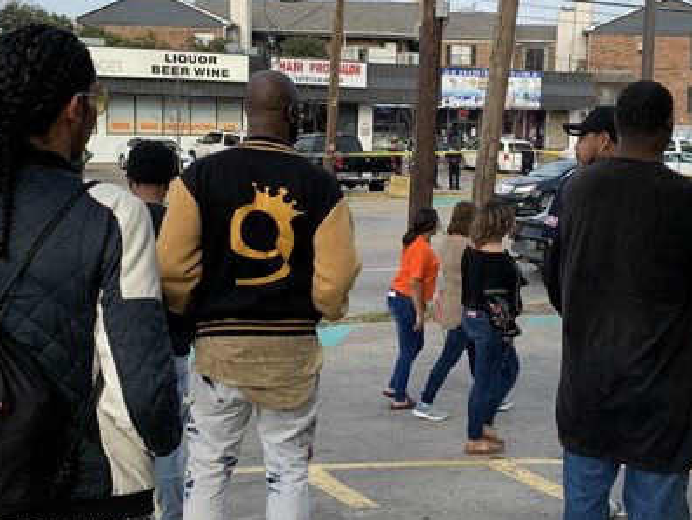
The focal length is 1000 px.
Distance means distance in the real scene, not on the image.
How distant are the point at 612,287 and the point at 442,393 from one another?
14.0 feet

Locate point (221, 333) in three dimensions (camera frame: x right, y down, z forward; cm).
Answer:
(-43, 25, 354)

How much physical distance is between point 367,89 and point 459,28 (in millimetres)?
16331

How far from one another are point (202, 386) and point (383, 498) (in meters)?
1.79

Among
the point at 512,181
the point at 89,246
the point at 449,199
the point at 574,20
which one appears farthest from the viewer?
the point at 574,20

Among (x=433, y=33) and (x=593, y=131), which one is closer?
(x=593, y=131)

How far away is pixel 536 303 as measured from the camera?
488 inches

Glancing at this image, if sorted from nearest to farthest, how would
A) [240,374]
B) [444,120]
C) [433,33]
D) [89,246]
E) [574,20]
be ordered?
[89,246] < [240,374] < [433,33] < [444,120] < [574,20]

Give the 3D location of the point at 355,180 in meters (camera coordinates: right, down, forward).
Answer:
(0.32, -2.45, 30.48)

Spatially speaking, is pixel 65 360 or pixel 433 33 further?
pixel 433 33

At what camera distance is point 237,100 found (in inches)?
1714

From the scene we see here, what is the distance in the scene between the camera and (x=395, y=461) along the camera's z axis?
5.81m

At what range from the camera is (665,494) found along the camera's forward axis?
336cm

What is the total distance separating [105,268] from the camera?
210 cm

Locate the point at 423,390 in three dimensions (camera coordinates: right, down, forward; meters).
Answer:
(0.57, 0.95, 7.28)

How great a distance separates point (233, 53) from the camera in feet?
146

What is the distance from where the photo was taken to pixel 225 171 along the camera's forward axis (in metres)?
3.50

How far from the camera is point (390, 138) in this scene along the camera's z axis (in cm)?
4537

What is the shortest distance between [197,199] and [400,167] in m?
29.4

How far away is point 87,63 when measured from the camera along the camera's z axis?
220 centimetres

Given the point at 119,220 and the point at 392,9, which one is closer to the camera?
the point at 119,220

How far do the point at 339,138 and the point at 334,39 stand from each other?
4.67m

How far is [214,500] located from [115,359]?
5.72 feet
